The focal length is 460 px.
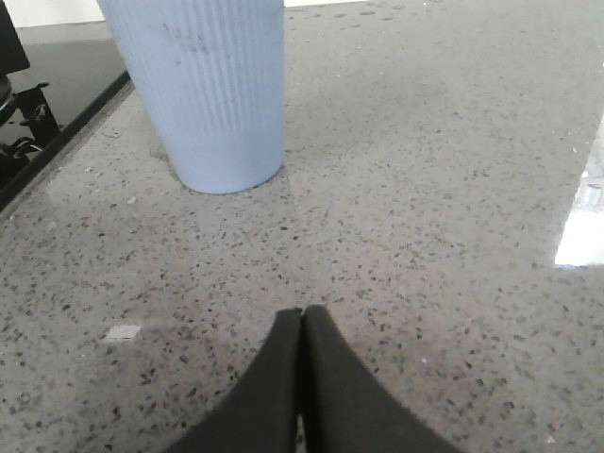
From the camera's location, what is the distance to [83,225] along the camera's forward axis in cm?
21.8

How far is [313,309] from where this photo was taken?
0.339ft

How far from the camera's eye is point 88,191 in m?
0.241

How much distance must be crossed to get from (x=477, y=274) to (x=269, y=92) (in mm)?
116

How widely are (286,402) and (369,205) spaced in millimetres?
151

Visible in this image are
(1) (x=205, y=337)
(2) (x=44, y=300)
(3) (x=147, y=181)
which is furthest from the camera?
(3) (x=147, y=181)

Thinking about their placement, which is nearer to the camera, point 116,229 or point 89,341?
point 89,341

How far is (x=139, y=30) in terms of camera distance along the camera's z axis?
0.173 m

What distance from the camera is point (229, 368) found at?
0.488 ft

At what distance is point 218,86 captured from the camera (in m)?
0.187

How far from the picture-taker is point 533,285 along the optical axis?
0.549 ft

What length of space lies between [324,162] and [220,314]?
4.30 inches

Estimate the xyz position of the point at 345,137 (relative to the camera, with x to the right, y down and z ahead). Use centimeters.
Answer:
(2.3, -4.6, 26.5)

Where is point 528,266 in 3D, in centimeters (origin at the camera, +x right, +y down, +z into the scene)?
(8.4, 1.9, 17.5)

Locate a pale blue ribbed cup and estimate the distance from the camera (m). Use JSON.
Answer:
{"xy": [203, 90], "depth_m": 0.187}

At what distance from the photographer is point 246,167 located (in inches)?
8.67

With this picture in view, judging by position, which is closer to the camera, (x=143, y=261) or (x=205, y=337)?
(x=205, y=337)

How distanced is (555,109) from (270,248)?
0.637ft
